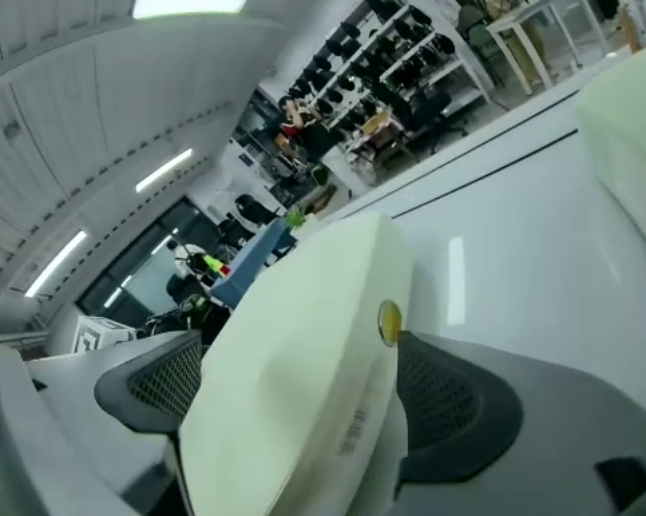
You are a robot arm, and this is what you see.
<question>How do point [133, 309] and point [400, 64] compare, which is closer to the camera?</question>
<answer>point [400, 64]</answer>
<question>From this vantage point, how far off is point [371, 115] in metres? Leave out the unit.</question>
<answer>2.30</answer>
<question>If you stretched a string from point [405, 119] straight to point [126, 300], how long would it be in metres? Leave out the unit.</question>
<answer>5.73</answer>
<question>Let me know whether point [405, 119] is farther from the camera than 1 m.</question>
<answer>Yes</answer>
<question>Could you tell me how far apart point [404, 96] and point [133, 309] really are in metres? Leave out the unit.</question>
<answer>5.98</answer>
<question>How far are point [400, 64] and point [261, 246] from each other in metres? Leave out the unit.</question>
<answer>2.53</answer>
<question>How far away does point [261, 246] sit from the point where this was shot in metres? Leave out the unit.</question>
<answer>1.48</answer>
